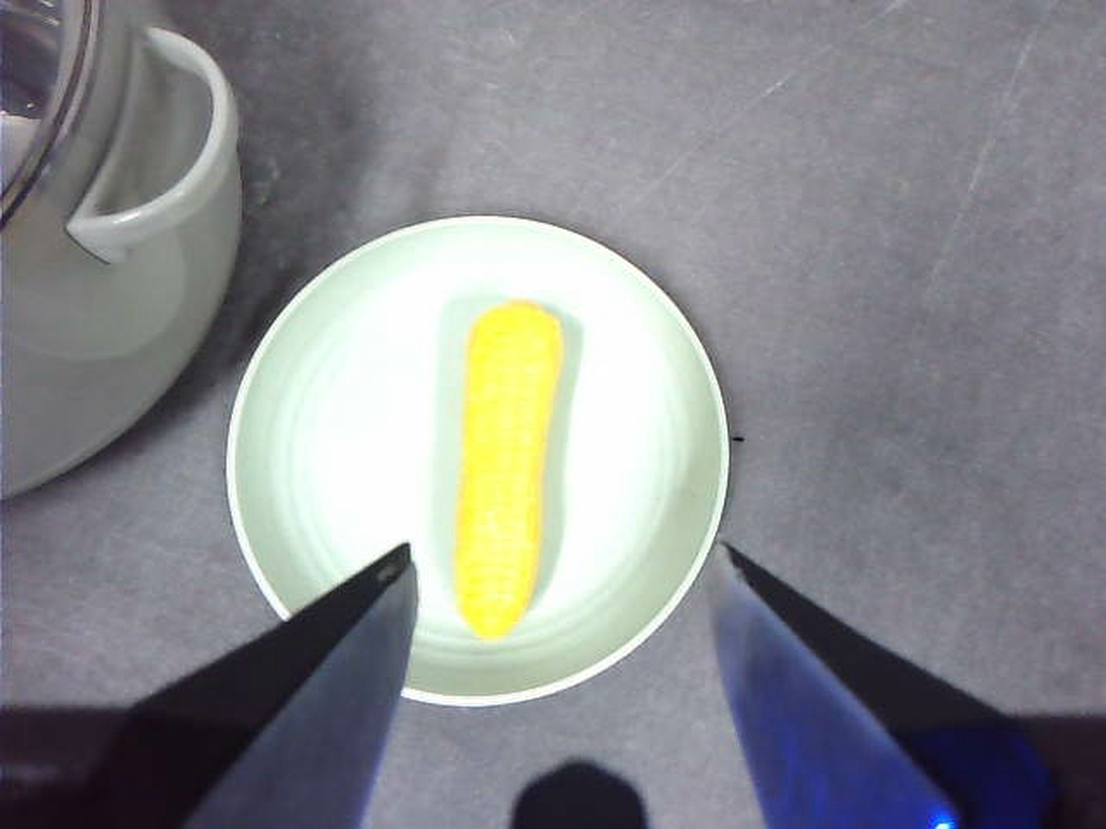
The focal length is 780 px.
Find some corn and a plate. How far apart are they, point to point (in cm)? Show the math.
Corn: at (505, 486), depth ≈ 29.9 cm
Plate: at (330, 434), depth ≈ 33.6 cm
Offset in the image plane ≈ 8.0 cm
Depth offset = 33.6 − 29.9 = 3.7 cm
Distance = √(offset in the image plane² + depth offset²) = √(8.0² + 3.7²) = 8.8 cm
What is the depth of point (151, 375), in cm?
30.1
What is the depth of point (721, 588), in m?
0.122
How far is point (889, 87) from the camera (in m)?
0.395
